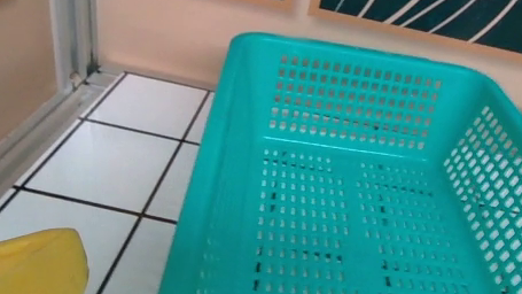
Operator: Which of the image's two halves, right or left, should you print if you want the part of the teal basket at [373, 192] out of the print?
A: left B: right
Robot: A
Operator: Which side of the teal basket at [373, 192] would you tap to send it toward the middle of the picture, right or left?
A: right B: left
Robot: A
